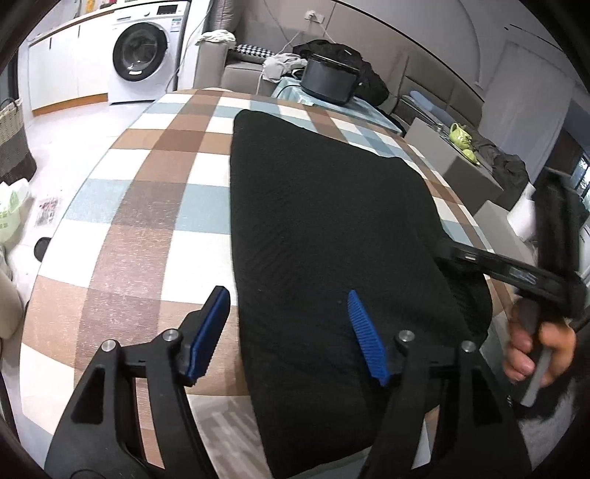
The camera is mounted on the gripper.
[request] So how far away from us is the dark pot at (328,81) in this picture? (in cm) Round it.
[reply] 102 cm.
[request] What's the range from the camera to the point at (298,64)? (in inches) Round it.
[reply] 54 in.
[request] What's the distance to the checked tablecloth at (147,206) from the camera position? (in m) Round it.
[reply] 0.21 m.
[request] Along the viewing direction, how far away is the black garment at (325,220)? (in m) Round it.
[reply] 0.22 m.
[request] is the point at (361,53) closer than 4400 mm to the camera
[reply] Yes.
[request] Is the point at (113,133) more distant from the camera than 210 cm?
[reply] No.
